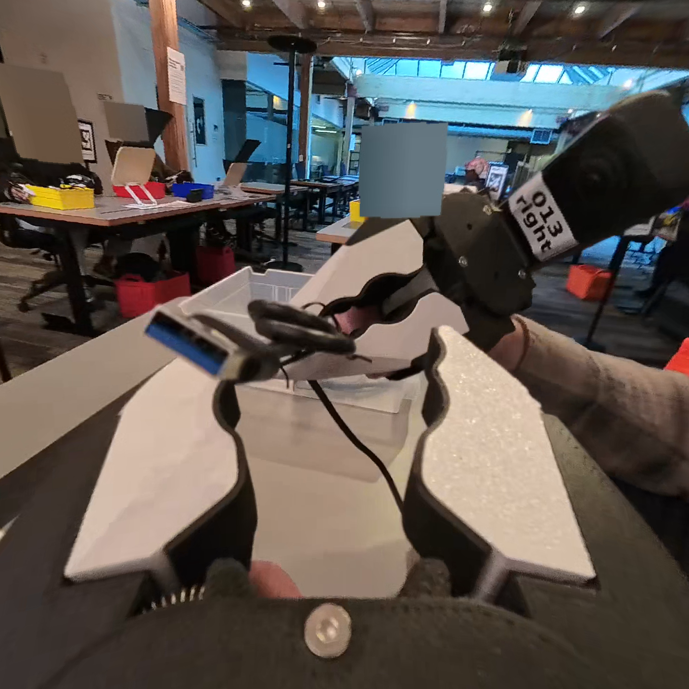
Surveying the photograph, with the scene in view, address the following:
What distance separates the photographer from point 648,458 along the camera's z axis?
333 mm

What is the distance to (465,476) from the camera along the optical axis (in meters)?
0.07

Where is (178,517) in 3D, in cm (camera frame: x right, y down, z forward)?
(-2.9, 3.0, 6.4)

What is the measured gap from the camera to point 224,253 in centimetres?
339.7

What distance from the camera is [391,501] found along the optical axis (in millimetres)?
342

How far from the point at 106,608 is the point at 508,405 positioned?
85 millimetres

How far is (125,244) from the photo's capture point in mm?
2833

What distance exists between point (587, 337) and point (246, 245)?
3.40 m

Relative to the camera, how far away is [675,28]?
16.806ft

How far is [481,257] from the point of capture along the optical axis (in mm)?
209

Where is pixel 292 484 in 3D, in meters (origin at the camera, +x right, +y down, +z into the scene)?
(-0.048, 0.130, 0.350)

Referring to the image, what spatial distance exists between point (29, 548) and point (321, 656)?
0.05m

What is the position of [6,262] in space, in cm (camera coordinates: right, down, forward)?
(-314.3, -74.8, 352.1)

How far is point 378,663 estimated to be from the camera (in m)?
0.04

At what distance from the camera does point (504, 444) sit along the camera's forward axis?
0.08 m

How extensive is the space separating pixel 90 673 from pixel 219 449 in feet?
0.13

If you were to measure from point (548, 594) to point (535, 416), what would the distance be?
4.1 centimetres

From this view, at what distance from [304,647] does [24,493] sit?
1.251 feet
